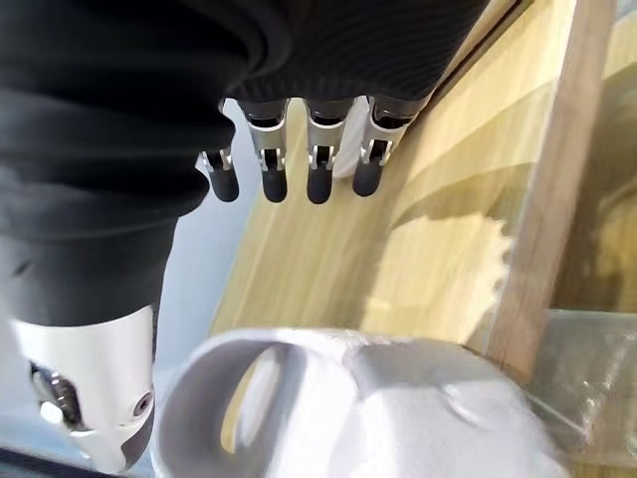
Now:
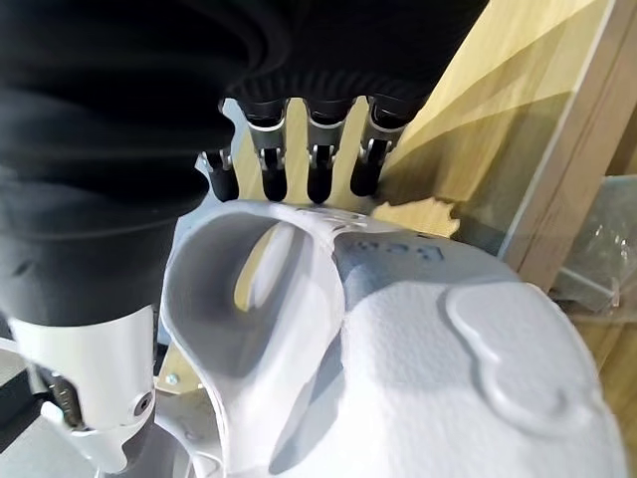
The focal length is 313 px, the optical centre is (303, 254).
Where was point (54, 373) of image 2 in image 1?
on the gripper
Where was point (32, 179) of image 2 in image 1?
on the gripper
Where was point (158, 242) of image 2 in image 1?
on the gripper
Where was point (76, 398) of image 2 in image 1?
on the gripper
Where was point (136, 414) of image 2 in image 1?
on the gripper
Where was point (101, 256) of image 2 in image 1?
on the gripper
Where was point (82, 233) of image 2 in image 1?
on the gripper
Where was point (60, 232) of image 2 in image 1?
on the gripper
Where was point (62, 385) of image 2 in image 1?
on the gripper
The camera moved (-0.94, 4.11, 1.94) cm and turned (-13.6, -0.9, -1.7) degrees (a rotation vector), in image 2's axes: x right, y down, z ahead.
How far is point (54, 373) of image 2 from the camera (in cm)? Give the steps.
Same point in image 1: it moves with the camera, so can't triangulate
Depth ≈ 6.7 cm
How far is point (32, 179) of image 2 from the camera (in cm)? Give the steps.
Same point in image 1: it moves with the camera, so can't triangulate
Depth ≈ 4.7 cm
